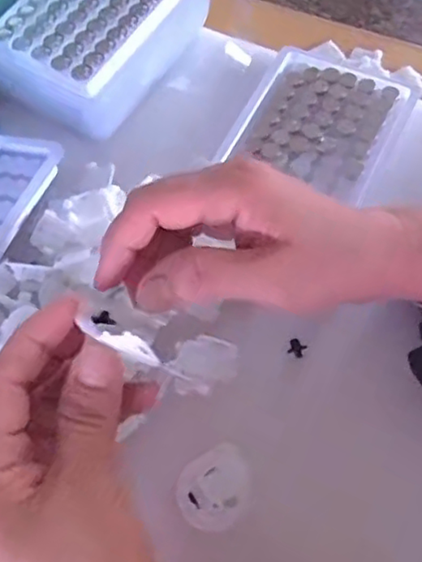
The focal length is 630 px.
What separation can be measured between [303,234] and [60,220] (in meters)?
0.157

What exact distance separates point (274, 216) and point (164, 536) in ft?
0.512

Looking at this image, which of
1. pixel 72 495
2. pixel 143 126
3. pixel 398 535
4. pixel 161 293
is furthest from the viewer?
pixel 143 126

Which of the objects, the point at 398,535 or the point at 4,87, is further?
the point at 4,87

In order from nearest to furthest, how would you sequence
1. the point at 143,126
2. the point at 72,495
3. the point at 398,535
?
the point at 72,495
the point at 398,535
the point at 143,126

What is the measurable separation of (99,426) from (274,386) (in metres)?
0.116

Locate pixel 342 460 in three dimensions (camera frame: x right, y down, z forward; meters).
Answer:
(0.067, 0.090, 0.324)

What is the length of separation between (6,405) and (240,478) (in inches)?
4.86

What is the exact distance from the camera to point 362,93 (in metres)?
0.384

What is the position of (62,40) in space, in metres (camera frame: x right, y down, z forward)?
(-0.090, -0.146, 0.380)

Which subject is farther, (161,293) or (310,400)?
(310,400)

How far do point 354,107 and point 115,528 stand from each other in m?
0.274

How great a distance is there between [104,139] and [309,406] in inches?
8.07

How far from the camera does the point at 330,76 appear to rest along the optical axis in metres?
0.391

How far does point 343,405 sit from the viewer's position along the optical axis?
33.1 cm

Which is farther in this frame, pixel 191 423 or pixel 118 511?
pixel 191 423

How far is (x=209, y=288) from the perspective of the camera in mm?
260

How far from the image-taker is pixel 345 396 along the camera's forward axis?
0.331 m

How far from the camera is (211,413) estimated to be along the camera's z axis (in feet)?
1.074

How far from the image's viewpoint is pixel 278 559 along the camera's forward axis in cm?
30.5

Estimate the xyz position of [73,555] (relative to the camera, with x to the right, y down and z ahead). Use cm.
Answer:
(-4.5, 9.1, 22.2)

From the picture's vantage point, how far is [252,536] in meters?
0.308

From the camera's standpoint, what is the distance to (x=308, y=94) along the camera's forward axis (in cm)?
39.2
